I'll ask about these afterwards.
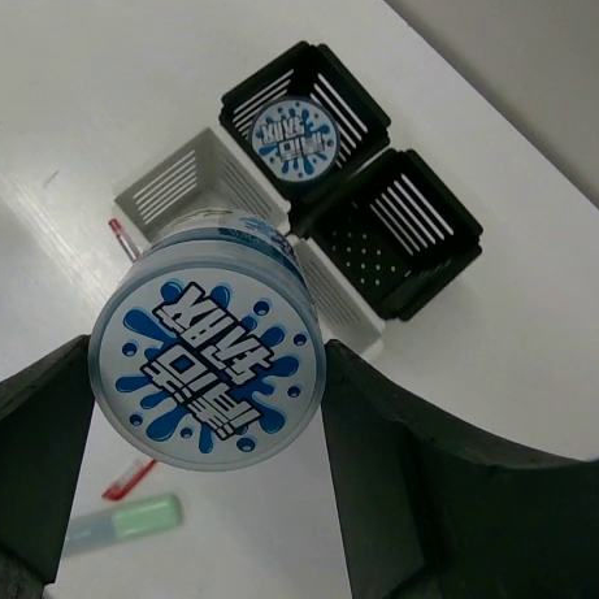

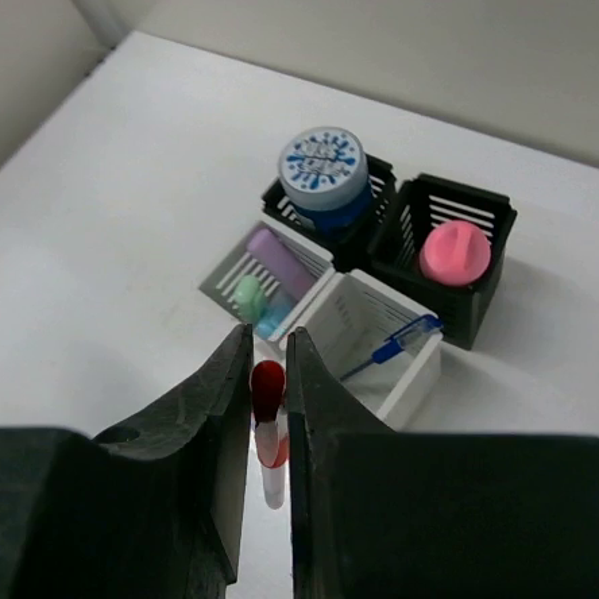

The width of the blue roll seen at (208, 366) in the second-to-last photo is 2.4 inches.
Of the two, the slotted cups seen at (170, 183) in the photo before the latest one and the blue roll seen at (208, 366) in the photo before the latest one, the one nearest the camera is the blue roll.
